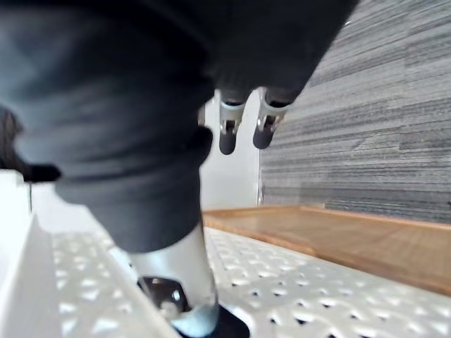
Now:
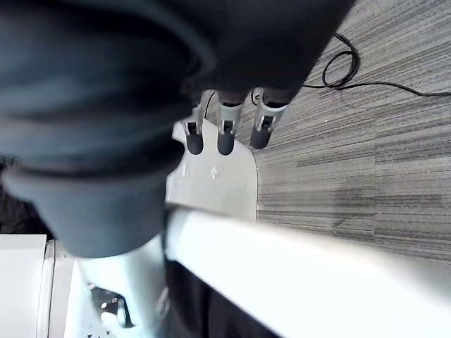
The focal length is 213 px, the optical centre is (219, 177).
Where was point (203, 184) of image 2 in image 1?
hidden
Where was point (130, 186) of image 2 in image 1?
on the gripper
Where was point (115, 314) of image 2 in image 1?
moved
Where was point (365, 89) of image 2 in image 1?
out of view
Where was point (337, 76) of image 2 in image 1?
out of view
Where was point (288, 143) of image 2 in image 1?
hidden
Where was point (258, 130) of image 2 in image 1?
on the gripper
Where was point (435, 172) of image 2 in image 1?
out of view
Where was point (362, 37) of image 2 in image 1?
out of view
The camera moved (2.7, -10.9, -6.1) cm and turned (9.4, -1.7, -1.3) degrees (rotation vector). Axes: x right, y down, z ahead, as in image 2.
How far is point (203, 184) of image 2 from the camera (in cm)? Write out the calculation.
Match in image 1: hidden, so can't triangulate
Estimated depth ≈ 58.0 cm
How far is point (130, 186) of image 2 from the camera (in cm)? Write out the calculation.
Match in image 1: it moves with the camera, so can't triangulate
Estimated depth ≈ 6.7 cm
